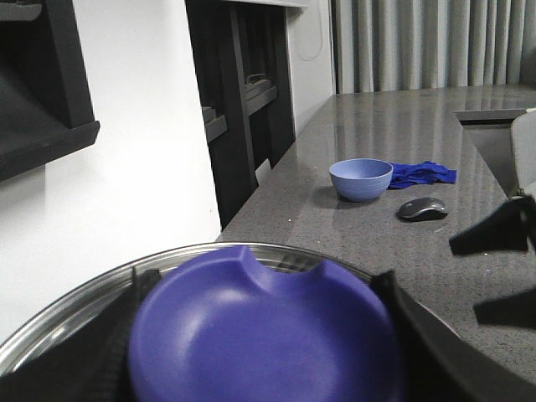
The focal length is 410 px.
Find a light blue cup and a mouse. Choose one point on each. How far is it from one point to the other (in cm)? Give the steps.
Light blue cup: at (360, 179), depth ≈ 89.3 cm
Mouse: at (429, 208), depth ≈ 82.5 cm
Gap across the image ≈ 13.5 cm
Depth gap = 89.3 − 82.5 = 6.8 cm
Total distance = √(gap across the image² + depth gap²) = √(13.5² + 6.8²) = 15.1 cm
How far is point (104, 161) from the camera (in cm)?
51.9
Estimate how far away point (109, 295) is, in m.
0.174
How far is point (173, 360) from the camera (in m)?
0.079
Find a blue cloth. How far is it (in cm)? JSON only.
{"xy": [427, 172], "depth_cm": 102.1}
